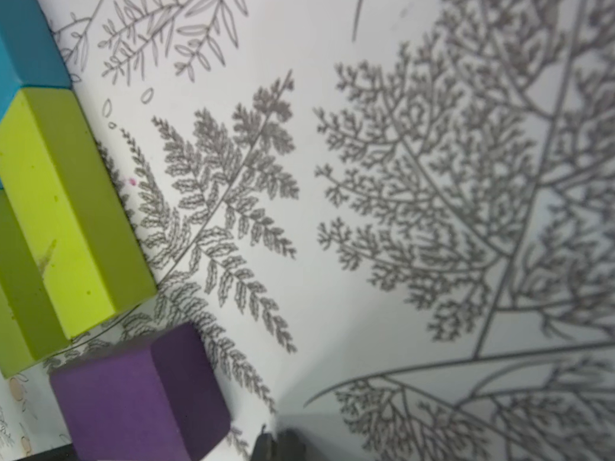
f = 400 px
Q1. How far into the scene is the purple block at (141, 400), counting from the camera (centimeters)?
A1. Looks like 9.9 centimeters.

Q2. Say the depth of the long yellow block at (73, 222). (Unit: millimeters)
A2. The camera is 100 millimeters from the long yellow block at (73, 222).

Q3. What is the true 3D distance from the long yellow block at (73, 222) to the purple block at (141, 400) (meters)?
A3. Somewhere around 0.045 meters.

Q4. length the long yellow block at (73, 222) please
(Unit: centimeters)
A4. Roughly 5.9 centimeters at its longest.

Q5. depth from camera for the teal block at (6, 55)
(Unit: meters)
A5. About 0.102 meters from the camera.

